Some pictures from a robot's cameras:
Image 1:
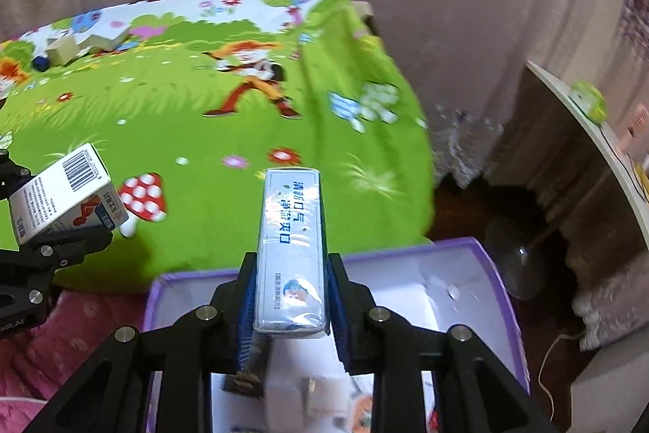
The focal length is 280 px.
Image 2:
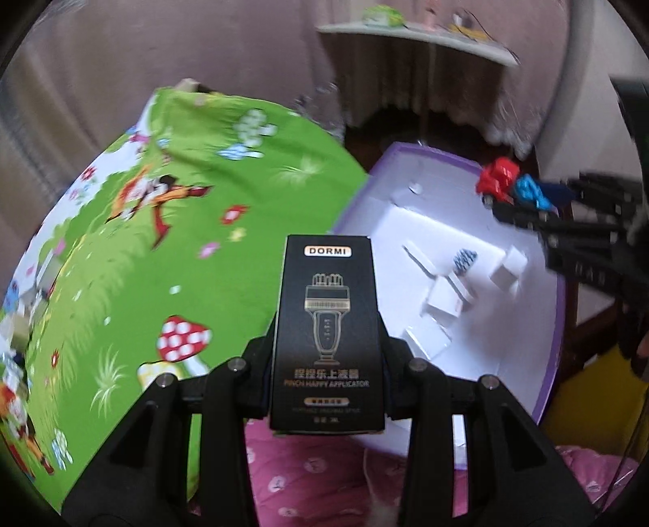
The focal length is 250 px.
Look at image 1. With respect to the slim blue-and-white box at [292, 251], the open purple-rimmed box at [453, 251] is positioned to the right in the frame.
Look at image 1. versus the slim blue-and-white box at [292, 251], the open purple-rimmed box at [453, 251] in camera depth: farther
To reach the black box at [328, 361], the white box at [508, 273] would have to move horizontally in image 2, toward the left.
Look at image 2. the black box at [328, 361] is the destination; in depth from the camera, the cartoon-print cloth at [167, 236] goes closer
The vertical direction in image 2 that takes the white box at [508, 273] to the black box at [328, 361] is down.
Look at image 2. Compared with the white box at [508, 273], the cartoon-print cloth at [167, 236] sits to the left in the photo.
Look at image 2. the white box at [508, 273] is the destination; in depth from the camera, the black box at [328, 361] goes farther
